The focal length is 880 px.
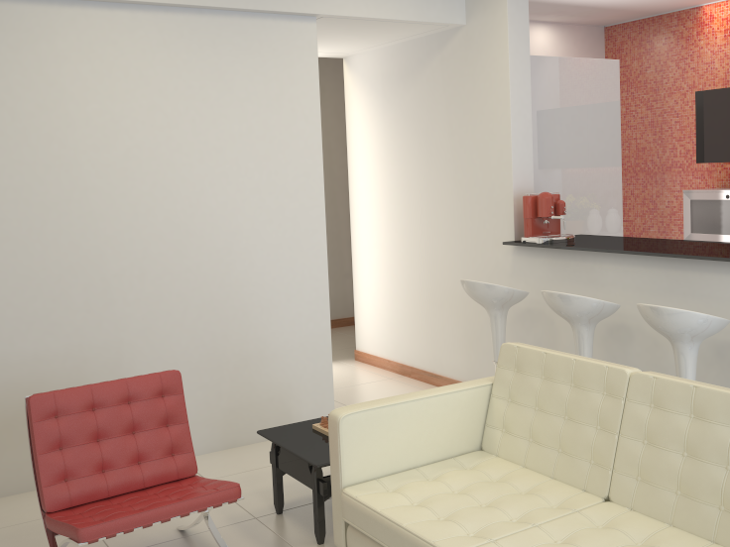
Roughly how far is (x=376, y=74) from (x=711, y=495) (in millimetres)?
5196

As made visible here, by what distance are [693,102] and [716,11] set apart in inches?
34.2

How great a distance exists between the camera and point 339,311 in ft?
32.7

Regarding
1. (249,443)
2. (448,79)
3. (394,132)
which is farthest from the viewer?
(394,132)

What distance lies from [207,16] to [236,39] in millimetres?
222

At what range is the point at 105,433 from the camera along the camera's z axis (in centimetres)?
404

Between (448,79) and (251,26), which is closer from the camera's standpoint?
(251,26)

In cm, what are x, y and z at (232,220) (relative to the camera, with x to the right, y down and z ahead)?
(-83, -34, 558)

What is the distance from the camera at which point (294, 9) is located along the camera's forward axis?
558 centimetres

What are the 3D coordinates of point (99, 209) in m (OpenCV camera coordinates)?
(-1.54, -0.37, 5.17)

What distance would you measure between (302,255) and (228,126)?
969 millimetres

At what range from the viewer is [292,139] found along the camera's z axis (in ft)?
18.8

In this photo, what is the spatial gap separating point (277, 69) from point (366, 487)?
119 inches

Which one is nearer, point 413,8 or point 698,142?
point 413,8

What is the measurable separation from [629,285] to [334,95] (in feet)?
17.6

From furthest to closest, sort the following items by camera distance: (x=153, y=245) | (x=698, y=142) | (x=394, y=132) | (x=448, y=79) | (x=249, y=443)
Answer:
(x=698, y=142) > (x=394, y=132) > (x=448, y=79) > (x=249, y=443) > (x=153, y=245)

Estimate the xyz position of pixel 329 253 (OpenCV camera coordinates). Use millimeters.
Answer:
(-390, -229, 9834)

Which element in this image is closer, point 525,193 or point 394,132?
point 525,193

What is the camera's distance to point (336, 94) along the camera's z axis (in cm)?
972

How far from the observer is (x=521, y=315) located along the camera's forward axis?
6.04 meters

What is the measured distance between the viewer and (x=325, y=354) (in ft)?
19.7

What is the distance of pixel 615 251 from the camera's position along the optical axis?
5.07m

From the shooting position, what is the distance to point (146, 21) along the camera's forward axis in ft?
17.1
